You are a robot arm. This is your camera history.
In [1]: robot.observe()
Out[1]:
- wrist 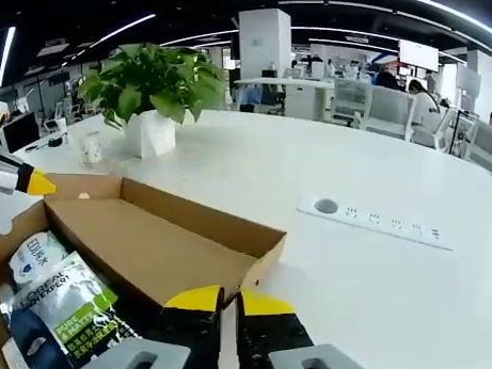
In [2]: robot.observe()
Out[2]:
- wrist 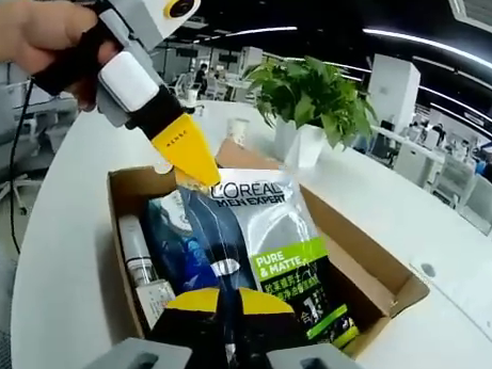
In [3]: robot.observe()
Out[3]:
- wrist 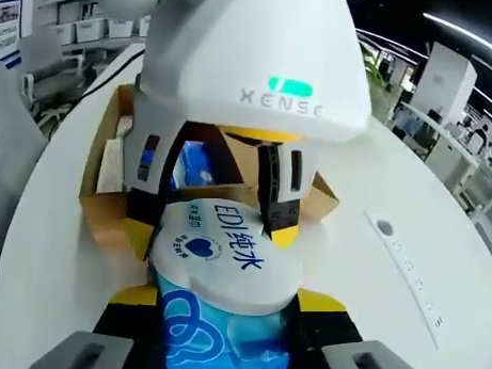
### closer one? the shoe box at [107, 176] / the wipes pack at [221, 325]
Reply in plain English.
The wipes pack is in front.

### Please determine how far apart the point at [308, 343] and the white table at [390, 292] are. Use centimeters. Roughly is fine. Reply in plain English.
Close to 29cm.

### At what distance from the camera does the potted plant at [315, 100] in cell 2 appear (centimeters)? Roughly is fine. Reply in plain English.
About 52cm.

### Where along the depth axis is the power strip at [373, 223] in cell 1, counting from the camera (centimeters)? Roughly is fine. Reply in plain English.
Depth: 32cm.

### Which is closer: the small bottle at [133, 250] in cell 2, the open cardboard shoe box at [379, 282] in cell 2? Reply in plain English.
The small bottle is in front.

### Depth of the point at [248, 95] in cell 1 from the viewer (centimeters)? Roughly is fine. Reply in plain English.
It's about 388cm away.

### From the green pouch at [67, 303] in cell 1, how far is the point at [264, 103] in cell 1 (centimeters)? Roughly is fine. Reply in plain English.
About 418cm.

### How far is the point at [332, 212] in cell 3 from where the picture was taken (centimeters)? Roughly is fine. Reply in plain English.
Somewhere near 35cm.

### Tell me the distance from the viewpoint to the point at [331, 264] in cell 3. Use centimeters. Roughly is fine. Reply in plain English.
Roughly 27cm.

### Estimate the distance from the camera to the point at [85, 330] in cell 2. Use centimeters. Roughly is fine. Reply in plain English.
It's about 14cm away.

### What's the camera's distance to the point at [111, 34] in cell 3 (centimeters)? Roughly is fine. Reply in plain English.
About 158cm.

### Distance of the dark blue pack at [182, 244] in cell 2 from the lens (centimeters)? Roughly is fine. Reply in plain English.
It's about 21cm away.

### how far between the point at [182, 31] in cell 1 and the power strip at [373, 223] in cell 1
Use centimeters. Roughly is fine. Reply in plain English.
I'd say 668cm.

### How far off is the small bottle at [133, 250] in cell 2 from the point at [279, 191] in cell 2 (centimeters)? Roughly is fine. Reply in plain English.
Best guess: 17cm.

